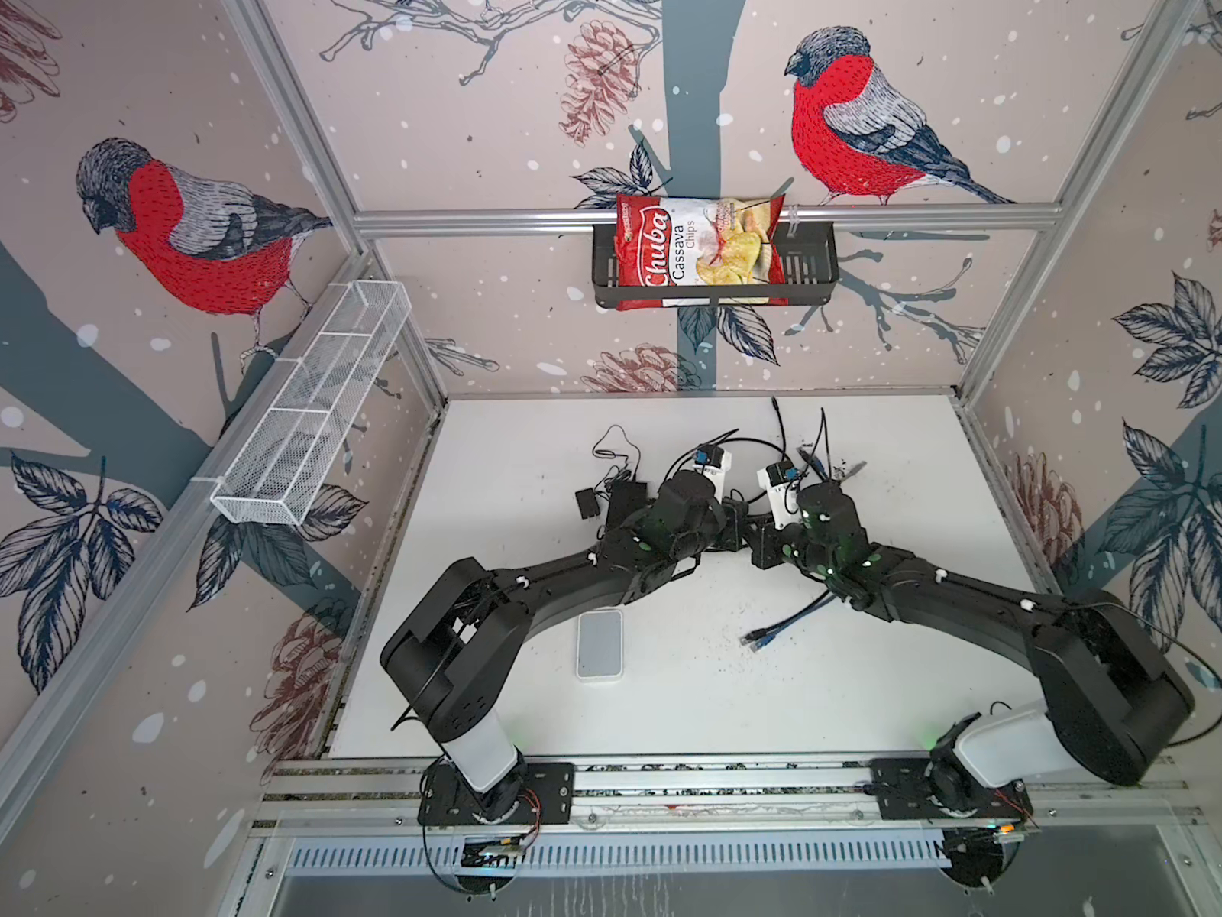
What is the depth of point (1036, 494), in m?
1.056
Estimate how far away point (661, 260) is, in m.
0.909
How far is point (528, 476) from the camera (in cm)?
109.9
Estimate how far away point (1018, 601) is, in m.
0.512
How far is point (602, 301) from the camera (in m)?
0.952
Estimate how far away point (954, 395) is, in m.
1.282
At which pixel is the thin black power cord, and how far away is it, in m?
(616, 424), 1.143 m
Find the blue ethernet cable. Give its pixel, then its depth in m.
(764, 640), 0.878 m
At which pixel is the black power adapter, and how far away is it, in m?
(586, 498), 1.057 m
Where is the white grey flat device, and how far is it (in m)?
(600, 636), 0.872 m
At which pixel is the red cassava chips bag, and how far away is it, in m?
(729, 241), 0.901 m
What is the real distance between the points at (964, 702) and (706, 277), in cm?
75.9
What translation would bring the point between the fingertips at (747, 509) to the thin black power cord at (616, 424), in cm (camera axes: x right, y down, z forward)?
-23.2, -14.1, 27.6
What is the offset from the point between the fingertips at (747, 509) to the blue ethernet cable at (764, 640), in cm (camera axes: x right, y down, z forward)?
2.8, 20.9, 1.0
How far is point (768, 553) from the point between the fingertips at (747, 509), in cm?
10.4
